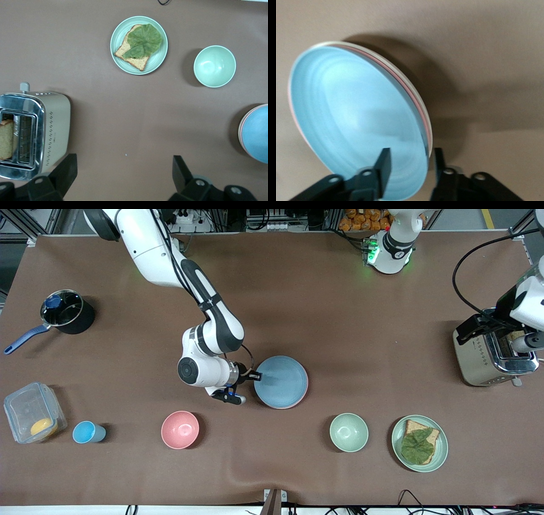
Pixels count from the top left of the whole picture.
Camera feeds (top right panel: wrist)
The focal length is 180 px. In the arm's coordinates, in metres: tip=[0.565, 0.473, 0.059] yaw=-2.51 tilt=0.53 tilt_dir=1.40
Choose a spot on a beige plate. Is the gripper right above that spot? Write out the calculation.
Beige plate: at (413, 91)
Where the gripper would land: (421, 140)
Gap right in the image ≈ -0.005 m
Gap up in the image ≈ 0.057 m
Image right, in the arm's axes = (cos(yaw), sin(yaw)) = (cos(-2.51), sin(-2.51)) = (-0.807, -0.590)
Image up, in the arm's axes = (-sin(yaw), cos(yaw)) = (0.590, -0.807)
Move = gap right * image right + gap up * image up = -0.005 * (-0.807, -0.590) + 0.057 * (0.590, -0.807) = (0.038, -0.043) m
New position = tip + move = (0.565, 0.473) + (0.038, -0.043) = (0.603, 0.430) m
Distance to move = sqrt(0.038^2 + (-0.043)^2) = 0.057 m
Lined up (within 0.02 m)? 0.057 >= 0.02, so no
